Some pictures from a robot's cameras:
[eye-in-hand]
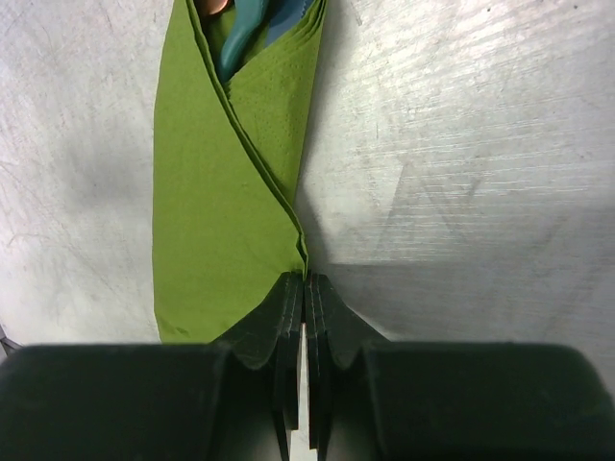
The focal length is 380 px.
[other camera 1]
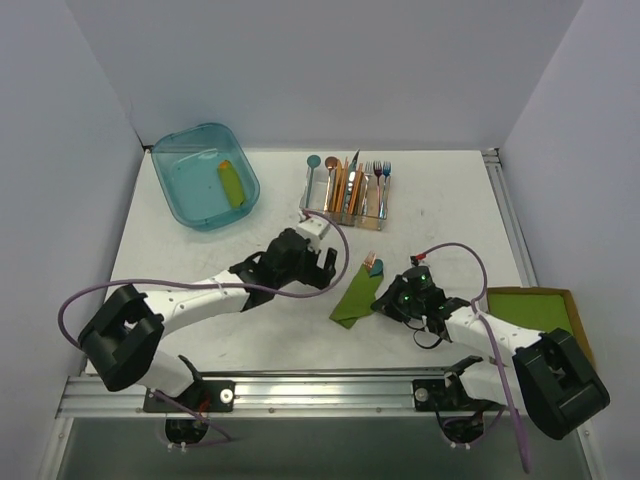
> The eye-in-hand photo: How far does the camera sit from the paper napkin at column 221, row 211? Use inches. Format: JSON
{"value_in": 6.0}
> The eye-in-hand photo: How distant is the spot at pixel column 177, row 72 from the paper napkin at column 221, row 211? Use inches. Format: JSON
{"value_in": 2.1}
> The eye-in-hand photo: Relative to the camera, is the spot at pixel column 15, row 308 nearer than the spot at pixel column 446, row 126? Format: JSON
{"value": false}
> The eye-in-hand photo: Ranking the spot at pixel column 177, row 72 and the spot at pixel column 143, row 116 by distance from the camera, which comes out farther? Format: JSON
{"value": "spot at pixel column 143, row 116"}
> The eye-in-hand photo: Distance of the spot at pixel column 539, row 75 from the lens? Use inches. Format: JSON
{"value_in": 3.4}
